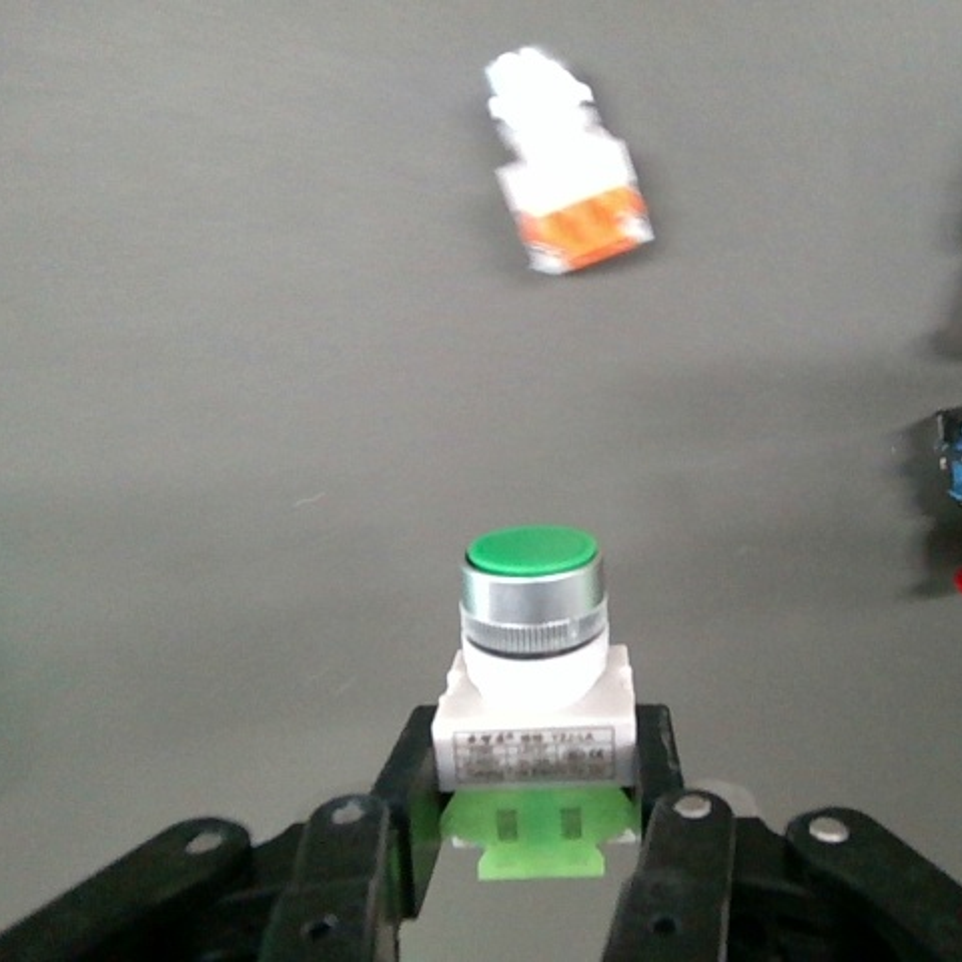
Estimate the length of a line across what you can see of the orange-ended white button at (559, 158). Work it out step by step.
Real span: about 7.6 cm
Opposite edges: (519, 50), (598, 260)
Apparent span = sqrt((598 - 519)^2 + (260 - 50)^2) = 224 px
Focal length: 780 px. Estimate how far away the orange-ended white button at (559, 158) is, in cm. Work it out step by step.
Distance from the camera = focal length * real span / apparent span = 780 * 7.6 / 224 = 26.5 cm
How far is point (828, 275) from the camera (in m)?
0.287
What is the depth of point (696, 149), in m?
0.272
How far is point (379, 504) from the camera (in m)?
0.313
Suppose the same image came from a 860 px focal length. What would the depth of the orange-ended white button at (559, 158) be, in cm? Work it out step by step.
Distance from the camera = focal length * real span / apparent span = 860 * 7.6 / 224 = 29.2 cm
